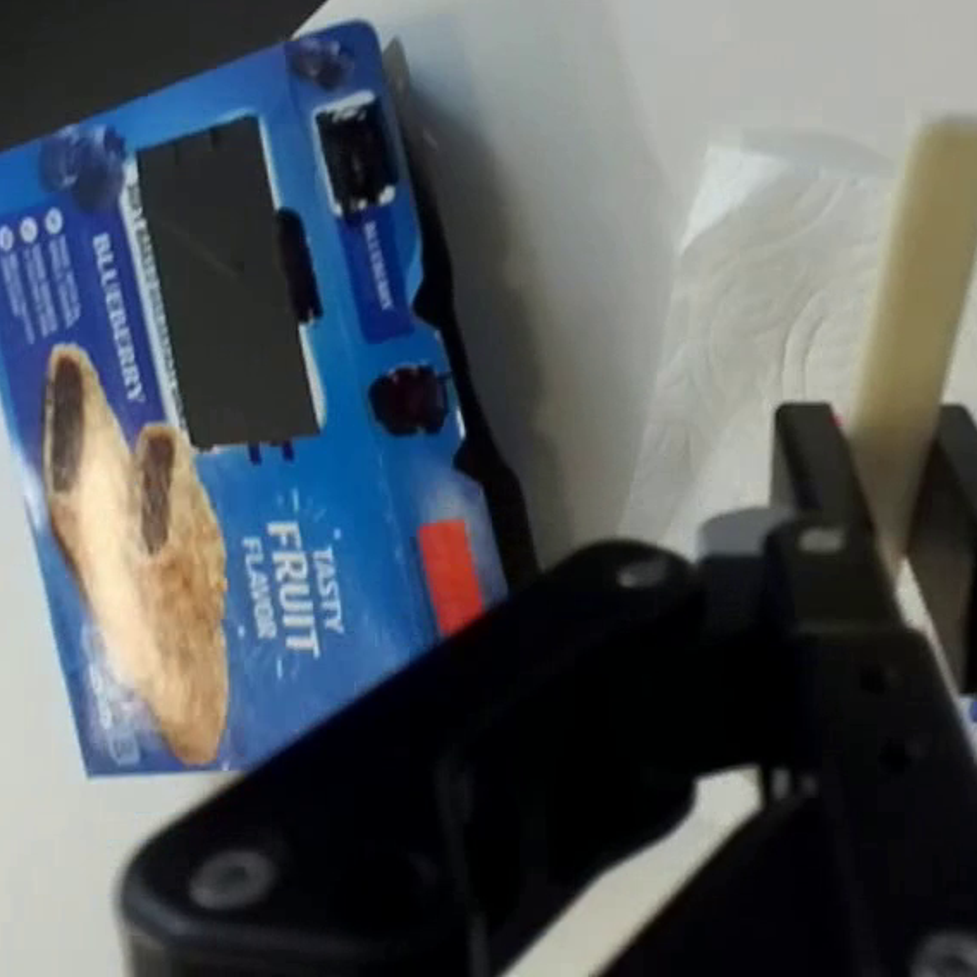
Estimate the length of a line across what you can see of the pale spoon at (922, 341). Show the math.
Physical size ≈ 1.1 cm
Edges: (867, 327), (953, 349)
Apparent size = √((953 − 867)² + (349 − 327)²) = 89 px
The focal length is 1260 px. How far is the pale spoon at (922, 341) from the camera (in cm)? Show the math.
Depth = focal length × physical size ÷ apparent size = 1260 × 1.1 ÷ 89 = 15.6 cm
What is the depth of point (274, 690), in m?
0.353
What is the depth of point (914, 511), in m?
0.165
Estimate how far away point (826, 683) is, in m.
0.097
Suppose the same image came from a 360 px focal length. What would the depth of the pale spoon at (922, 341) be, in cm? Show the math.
Depth = focal length × physical size ÷ apparent size = 360 × 1.1 ÷ 89 = 4.4 cm
